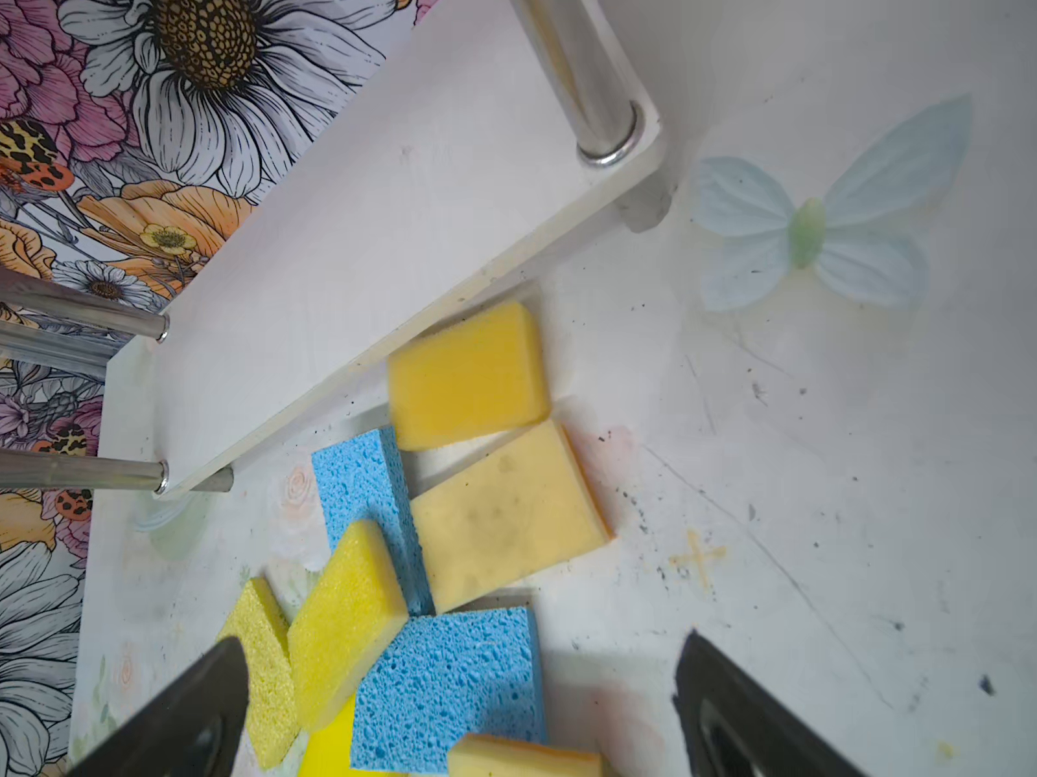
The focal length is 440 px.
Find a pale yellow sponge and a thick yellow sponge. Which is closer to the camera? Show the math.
Pale yellow sponge: pixel (505, 519), depth ≈ 25.7 cm
Thick yellow sponge: pixel (466, 381), depth ≈ 28.5 cm
Compare the depths: 25.7 < 28.5
Closer: pale yellow sponge
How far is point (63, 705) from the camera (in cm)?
64.2
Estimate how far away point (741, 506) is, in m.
0.21
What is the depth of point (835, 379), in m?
0.20
